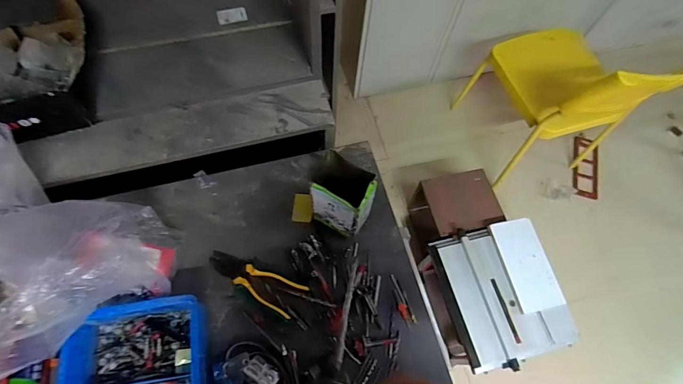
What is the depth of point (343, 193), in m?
0.647
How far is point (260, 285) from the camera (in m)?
0.686
